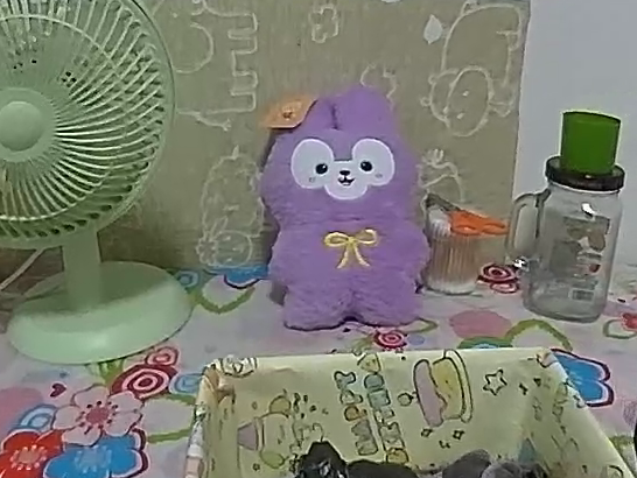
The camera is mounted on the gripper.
(1) Mirror the photo across its vertical centre line. From the green desk fan, which way is the purple plush toy now, right or left?
A: left
B: right
Solution: A
(2) Which appears later when sweeping across the photo from left to right, the purple plush toy or the green desk fan?
A: the green desk fan
B: the purple plush toy
Solution: B
